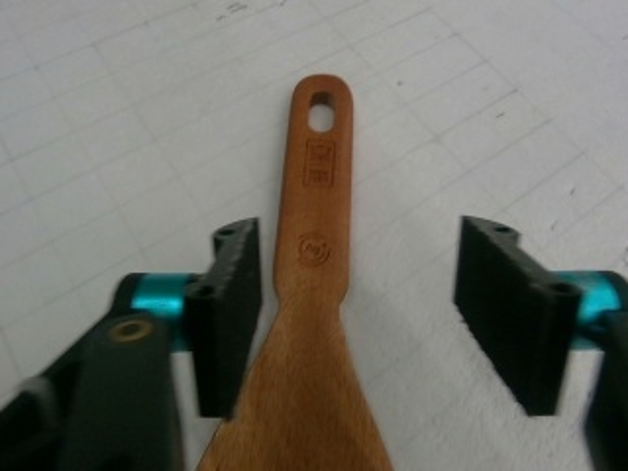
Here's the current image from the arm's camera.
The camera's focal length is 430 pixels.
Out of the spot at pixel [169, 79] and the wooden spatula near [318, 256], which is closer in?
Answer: The wooden spatula near [318, 256]
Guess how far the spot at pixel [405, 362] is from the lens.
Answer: About 13.6 cm
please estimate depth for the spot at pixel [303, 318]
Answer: About 13.2 cm
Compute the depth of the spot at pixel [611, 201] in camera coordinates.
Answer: About 16.4 cm
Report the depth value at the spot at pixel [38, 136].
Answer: About 16.2 cm
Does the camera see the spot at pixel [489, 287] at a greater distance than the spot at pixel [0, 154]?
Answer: Nope
